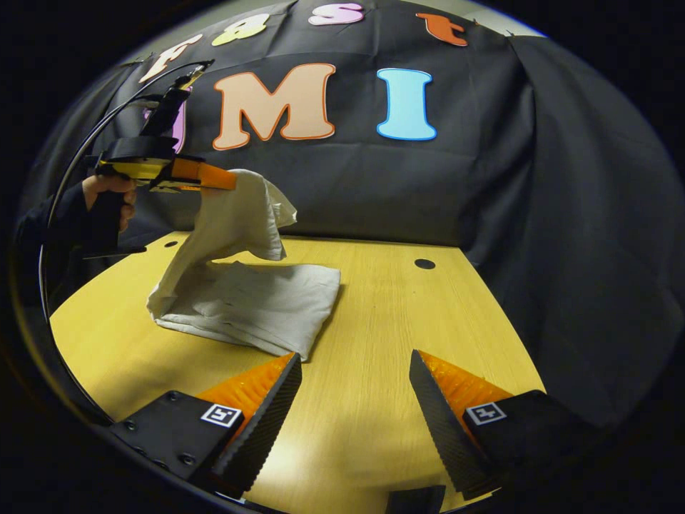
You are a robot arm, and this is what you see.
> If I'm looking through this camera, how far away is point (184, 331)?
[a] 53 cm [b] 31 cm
b
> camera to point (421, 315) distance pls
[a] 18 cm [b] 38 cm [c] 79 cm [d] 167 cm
b
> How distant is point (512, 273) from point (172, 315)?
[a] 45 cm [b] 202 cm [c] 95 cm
c
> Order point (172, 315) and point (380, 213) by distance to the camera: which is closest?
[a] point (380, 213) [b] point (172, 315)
b
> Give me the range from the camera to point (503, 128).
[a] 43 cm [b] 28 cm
a
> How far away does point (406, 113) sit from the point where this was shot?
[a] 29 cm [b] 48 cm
b
